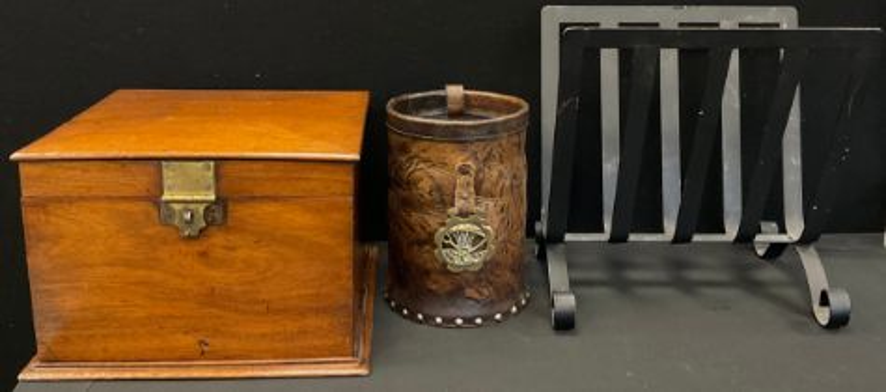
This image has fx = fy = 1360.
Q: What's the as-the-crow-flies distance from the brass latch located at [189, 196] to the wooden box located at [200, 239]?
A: 0.05 m.
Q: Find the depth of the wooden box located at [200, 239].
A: 1.31 m.
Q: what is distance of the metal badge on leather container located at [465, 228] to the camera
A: 1.40 m.
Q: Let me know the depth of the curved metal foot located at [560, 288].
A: 1.48 m.
